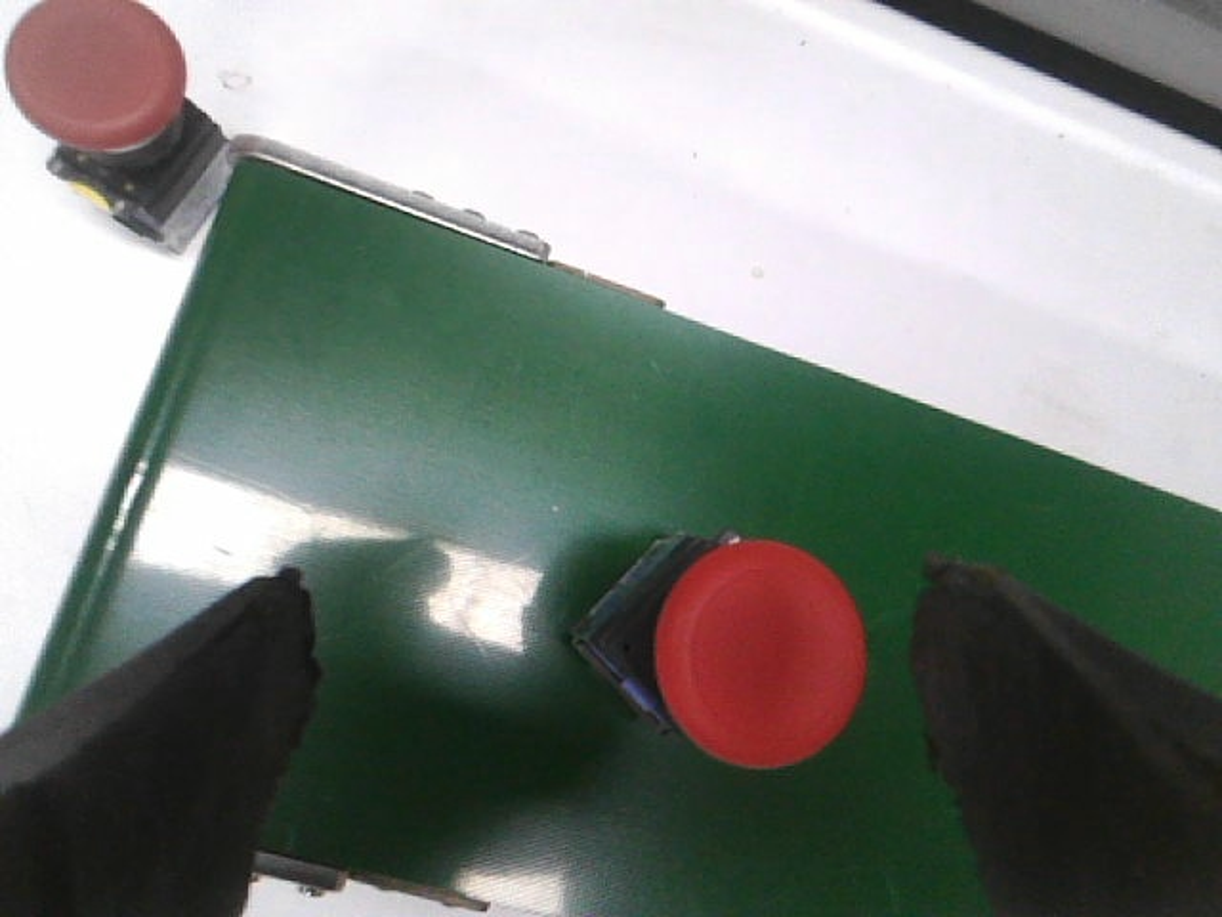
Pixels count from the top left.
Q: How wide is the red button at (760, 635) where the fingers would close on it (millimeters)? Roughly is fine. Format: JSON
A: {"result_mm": 36}
